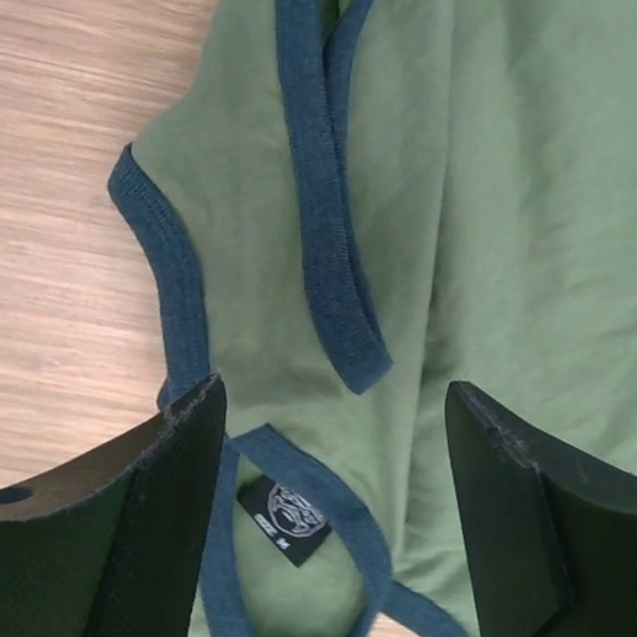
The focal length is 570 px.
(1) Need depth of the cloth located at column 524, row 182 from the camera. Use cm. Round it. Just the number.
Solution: 22
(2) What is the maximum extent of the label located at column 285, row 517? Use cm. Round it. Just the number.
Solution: 4
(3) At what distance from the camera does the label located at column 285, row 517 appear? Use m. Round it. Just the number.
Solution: 0.24
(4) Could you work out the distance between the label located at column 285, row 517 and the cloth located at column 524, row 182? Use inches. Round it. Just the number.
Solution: 7
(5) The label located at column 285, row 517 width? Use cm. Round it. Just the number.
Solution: 2
